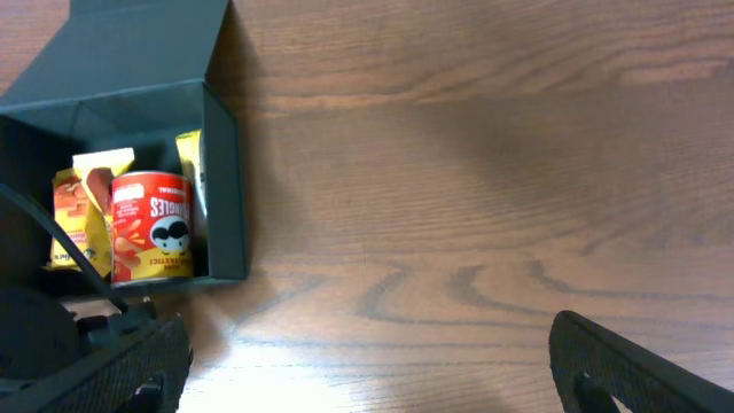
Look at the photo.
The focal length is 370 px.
1. To get the lid out of the picture by the longest sideways route, do I slide it right or left?
Right.
2. For someone behind the camera facing the same way, is the lid on their left-hand side?
Yes.
